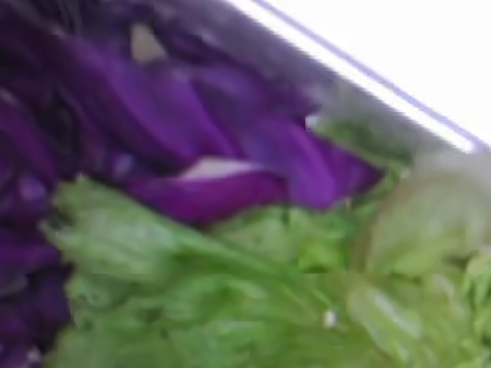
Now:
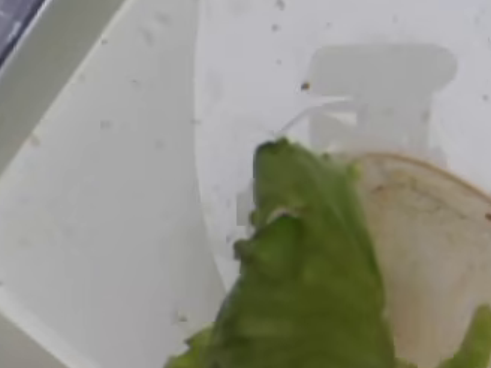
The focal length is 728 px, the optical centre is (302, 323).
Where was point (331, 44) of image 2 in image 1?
out of view
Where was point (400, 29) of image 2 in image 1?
out of view
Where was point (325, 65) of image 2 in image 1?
out of view
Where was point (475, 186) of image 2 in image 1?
out of view
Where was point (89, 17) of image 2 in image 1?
out of view
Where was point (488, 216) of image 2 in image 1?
out of view
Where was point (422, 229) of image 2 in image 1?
out of view
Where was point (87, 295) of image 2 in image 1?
out of view
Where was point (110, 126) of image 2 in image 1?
out of view
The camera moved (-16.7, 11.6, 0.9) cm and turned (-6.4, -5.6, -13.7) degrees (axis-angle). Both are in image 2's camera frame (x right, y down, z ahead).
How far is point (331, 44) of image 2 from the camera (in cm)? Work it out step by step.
In image 1: out of view, so can't triangulate
Estimated depth: about 20.6 cm
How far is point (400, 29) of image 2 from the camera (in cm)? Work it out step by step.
In image 1: out of view, so can't triangulate
Estimated depth: about 20.3 cm
